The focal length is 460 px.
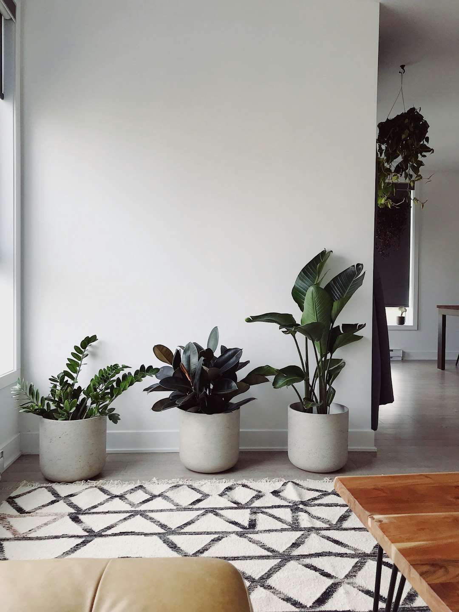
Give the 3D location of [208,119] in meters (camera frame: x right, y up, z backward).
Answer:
(-0.12, 1.12, -2.74)

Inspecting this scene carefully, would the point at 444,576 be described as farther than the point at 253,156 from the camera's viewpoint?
No

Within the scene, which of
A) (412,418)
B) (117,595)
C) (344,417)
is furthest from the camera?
(412,418)

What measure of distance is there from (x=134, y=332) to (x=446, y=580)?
2.21 m

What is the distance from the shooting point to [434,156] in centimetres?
597

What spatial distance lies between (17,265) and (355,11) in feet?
8.23

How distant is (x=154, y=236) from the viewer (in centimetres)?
275

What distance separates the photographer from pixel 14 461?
8.58ft

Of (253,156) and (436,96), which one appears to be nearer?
(253,156)

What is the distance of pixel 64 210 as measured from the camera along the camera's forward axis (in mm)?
2721

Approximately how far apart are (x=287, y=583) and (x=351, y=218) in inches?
79.5

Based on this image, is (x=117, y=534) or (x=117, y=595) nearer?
(x=117, y=595)

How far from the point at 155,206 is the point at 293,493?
1766 mm

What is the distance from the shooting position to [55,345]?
2746mm

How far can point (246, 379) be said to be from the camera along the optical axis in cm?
251

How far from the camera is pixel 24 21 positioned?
266 centimetres

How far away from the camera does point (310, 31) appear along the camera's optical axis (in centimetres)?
274

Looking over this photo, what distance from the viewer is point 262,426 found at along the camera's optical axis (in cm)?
283

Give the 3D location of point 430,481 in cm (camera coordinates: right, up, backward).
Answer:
(54, -47, -122)

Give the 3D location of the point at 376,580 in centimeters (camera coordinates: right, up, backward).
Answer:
(40, -75, -125)

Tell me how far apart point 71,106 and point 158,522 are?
2.32 m

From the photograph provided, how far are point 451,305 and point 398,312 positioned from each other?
29.9 inches

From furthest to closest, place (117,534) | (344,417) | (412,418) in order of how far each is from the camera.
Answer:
(412,418) → (344,417) → (117,534)
